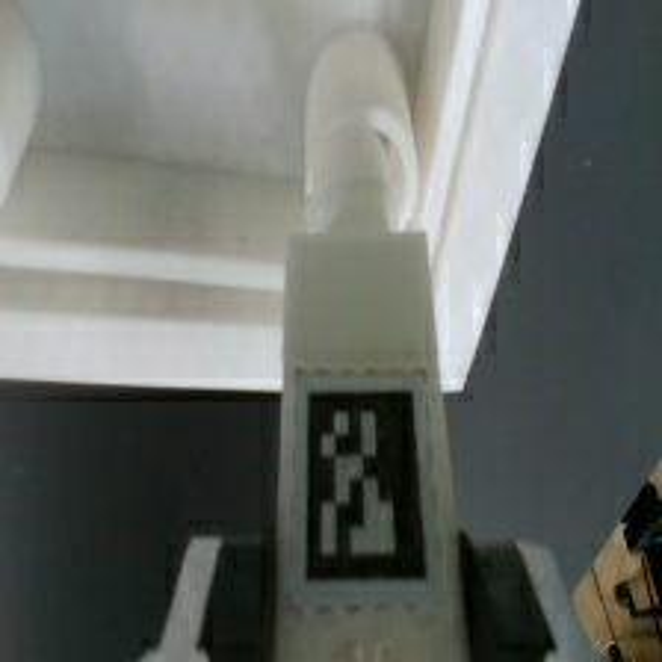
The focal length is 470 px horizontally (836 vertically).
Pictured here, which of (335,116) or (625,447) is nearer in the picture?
(335,116)

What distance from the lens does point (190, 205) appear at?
15.5 centimetres

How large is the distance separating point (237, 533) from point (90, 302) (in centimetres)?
14.5

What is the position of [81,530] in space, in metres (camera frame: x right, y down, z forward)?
(-0.145, 0.066, 0.268)

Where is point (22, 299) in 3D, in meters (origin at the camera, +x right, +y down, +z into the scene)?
(-0.103, -0.005, 0.153)

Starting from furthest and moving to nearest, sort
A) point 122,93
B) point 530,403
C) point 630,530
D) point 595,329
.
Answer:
point 630,530 > point 530,403 > point 595,329 > point 122,93

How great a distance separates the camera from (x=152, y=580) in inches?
11.70

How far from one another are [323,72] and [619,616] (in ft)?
7.519

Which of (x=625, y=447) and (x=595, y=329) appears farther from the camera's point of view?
(x=625, y=447)

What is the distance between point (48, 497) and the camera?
25.1cm

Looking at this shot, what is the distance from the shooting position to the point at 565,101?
0.528ft

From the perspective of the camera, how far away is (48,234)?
14.2cm

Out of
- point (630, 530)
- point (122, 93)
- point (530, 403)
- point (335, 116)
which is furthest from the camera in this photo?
point (630, 530)

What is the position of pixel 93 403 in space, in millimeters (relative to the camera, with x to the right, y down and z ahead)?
(-114, 20, 220)

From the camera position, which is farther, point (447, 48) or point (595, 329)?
point (595, 329)

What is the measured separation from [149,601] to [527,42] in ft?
0.965

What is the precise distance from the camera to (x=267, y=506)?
265mm

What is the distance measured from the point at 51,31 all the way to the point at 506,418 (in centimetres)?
21.2

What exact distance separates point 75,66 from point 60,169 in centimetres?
2.1

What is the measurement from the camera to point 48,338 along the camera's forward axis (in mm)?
156

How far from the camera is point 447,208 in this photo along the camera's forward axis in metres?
0.142

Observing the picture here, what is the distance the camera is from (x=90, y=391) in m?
0.216

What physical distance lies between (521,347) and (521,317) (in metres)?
0.012
